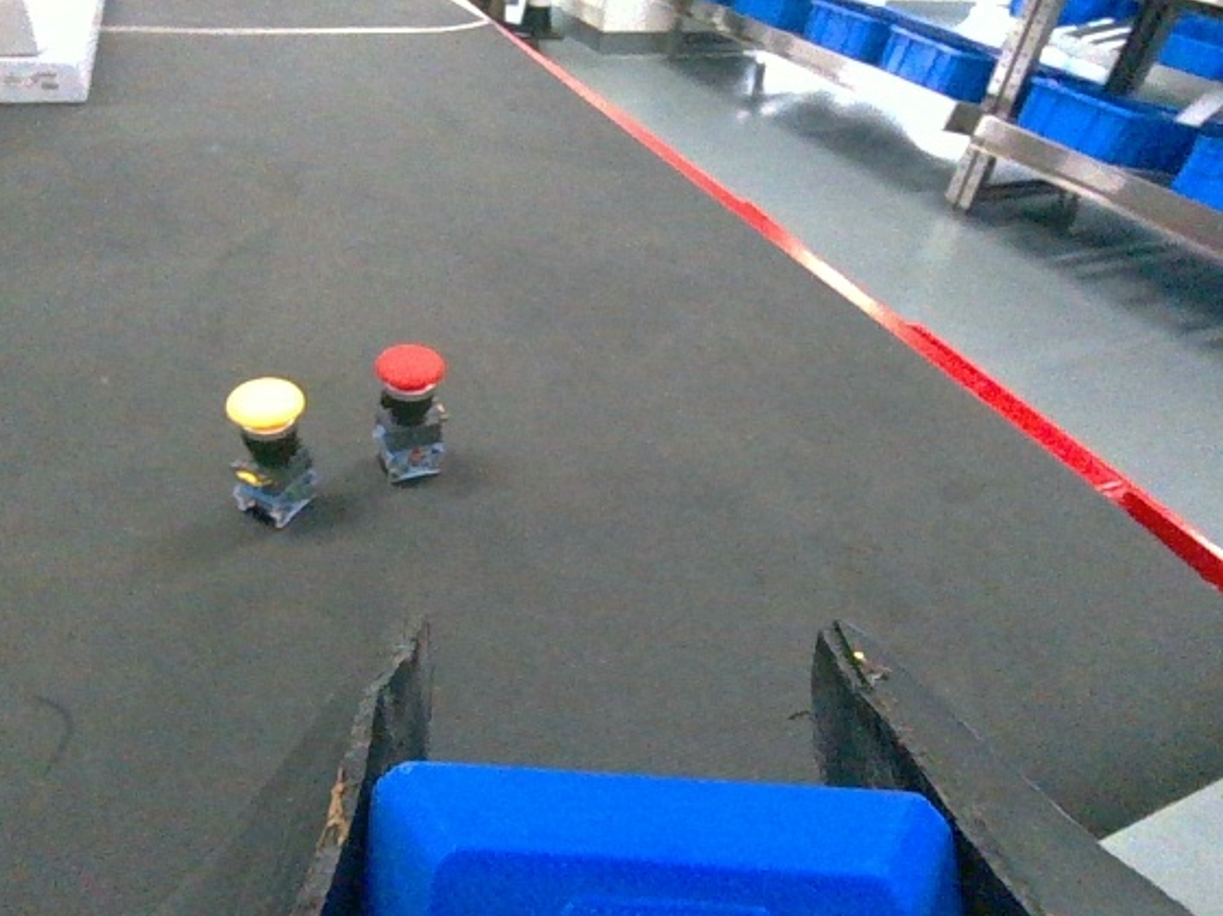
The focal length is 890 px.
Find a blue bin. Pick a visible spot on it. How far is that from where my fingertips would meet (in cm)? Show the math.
Where the fingertips would meet: at (623, 664), depth ≈ 10.0 cm
Blue bin: at (498, 866), depth ≈ 6.3 cm
Ahead = object depth − fingertip depth = 6.3 − 10.0 = -3.7 cm
Right of the fingertips ≈ -1.2 cm
Down from the fingertips ≈ 0.6 cm
Straight-line distance = √(ahead² + right² + down²) = √((-3.7)² + (-1.2)² + 0.6²) = 3.9 cm
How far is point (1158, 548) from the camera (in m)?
0.566
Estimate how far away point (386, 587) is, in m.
0.474
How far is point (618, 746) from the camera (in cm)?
41.1
